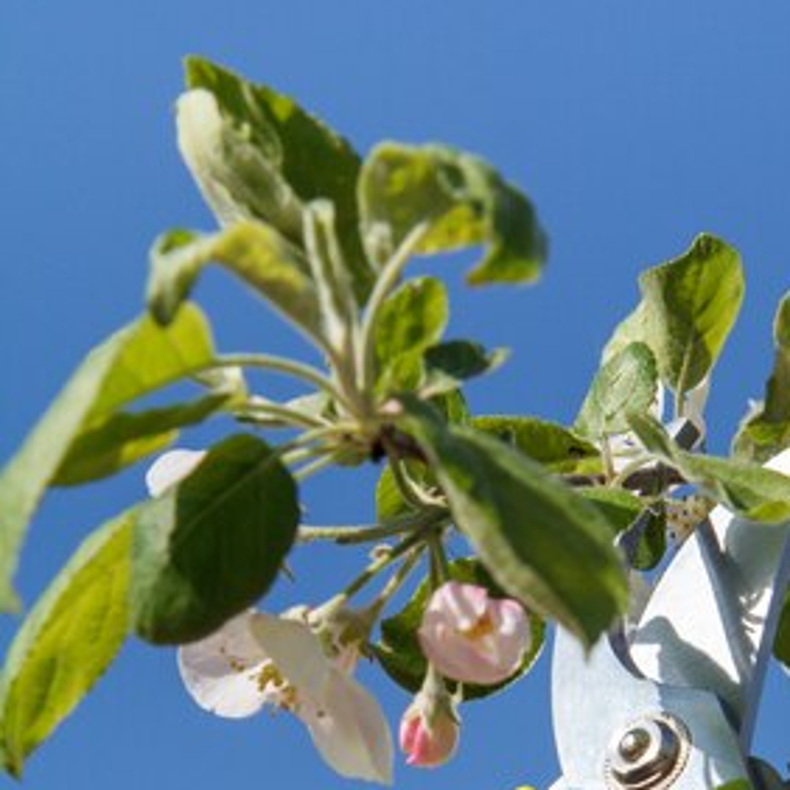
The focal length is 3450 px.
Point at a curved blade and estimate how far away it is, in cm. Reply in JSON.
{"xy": [724, 600], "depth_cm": 60.3}
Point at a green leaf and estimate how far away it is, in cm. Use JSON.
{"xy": [525, 528], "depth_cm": 47.5}
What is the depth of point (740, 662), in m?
0.602
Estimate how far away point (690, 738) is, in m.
0.593
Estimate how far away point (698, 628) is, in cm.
60.9
